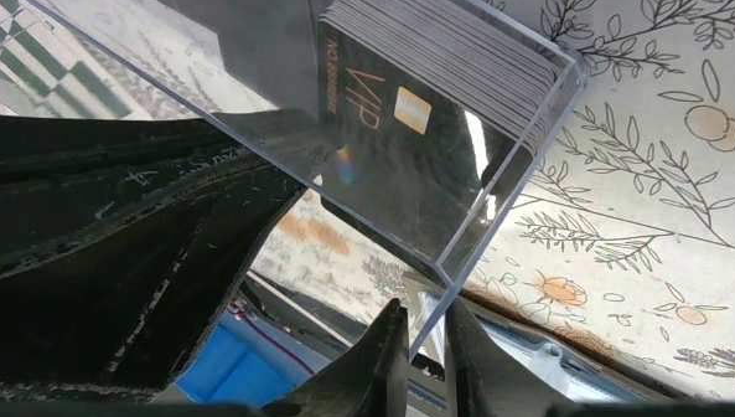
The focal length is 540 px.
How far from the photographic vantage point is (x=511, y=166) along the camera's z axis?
0.372 feet

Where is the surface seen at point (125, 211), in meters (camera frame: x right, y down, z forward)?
(-0.047, 0.001, 0.111)

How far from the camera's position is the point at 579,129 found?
13.2 cm

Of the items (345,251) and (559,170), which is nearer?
(559,170)

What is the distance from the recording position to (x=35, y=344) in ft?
0.380

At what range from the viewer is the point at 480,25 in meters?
0.118

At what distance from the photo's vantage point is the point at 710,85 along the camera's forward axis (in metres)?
0.101

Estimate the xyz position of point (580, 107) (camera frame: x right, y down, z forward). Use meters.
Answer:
(0.052, -0.025, 0.126)

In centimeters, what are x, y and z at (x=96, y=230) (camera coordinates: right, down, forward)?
(-5.0, 0.4, 10.5)

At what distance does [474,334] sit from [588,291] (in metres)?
0.093

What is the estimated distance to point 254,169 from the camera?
13.6cm

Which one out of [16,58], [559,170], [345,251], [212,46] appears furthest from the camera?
[16,58]

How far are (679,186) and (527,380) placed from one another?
0.073 meters

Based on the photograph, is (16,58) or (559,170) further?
(16,58)

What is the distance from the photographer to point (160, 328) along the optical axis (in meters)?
0.145

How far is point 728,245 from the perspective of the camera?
0.417ft

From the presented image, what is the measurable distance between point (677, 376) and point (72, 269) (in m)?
0.197

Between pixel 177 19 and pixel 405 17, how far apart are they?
0.128m

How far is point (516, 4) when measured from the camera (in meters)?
0.117

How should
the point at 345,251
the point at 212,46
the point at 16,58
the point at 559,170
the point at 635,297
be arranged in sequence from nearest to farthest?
the point at 559,170
the point at 635,297
the point at 212,46
the point at 345,251
the point at 16,58

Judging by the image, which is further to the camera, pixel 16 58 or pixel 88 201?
pixel 16 58

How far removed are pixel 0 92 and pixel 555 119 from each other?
1.856 ft
